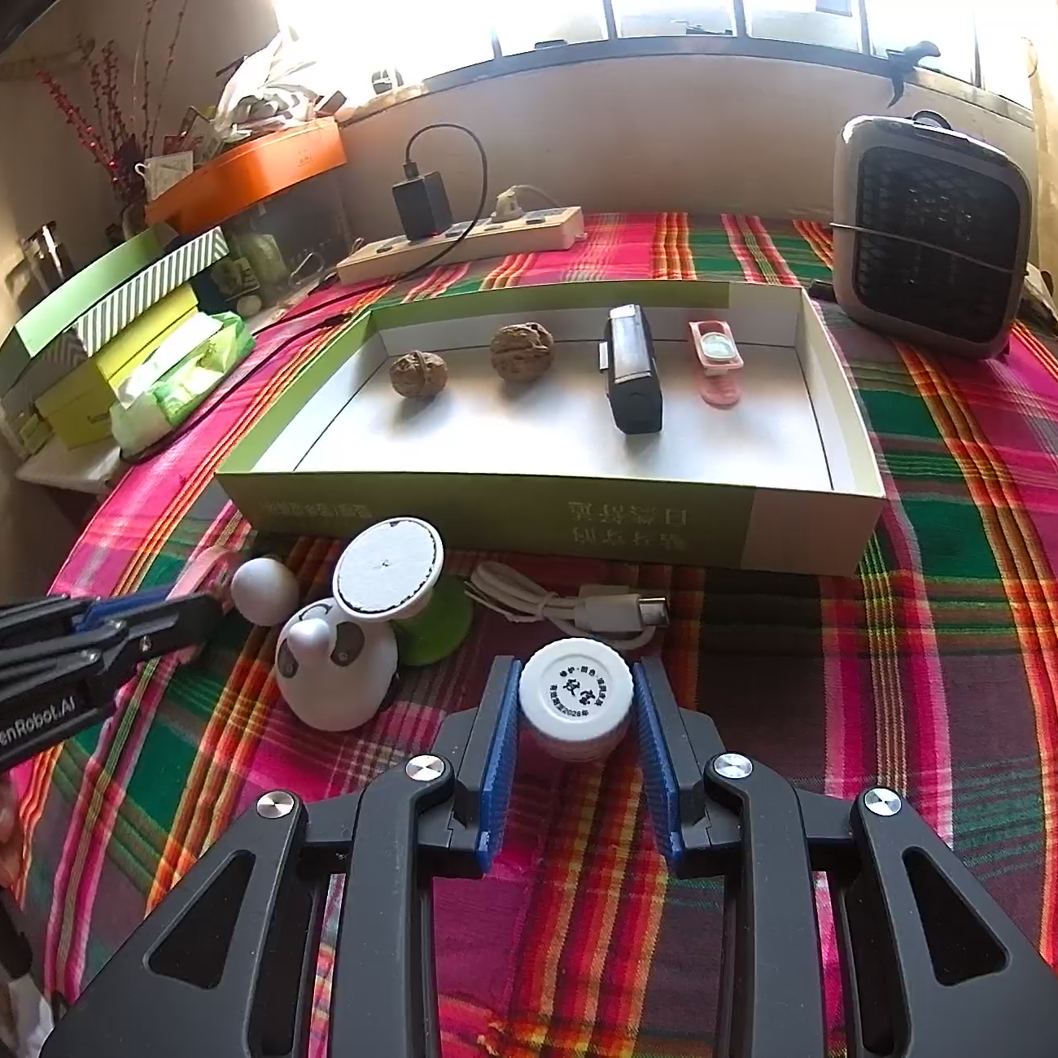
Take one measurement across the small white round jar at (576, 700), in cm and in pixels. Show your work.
Physical size ≈ 3.0 cm
Edge pixels: (576, 637), (576, 761)
Size in the image = 761 - 637 = 124 px
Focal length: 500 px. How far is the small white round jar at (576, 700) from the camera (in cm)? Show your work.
Depth = focal length * physical size / size in the image = 500 * 3.0 / 124 = 12.1 cm
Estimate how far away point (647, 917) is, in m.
0.09
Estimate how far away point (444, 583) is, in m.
0.15
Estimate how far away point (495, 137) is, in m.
0.44
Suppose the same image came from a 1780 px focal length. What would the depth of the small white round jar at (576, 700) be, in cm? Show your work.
Depth = focal length * physical size / size in the image = 1780 * 3.0 / 124 = 43.1 cm
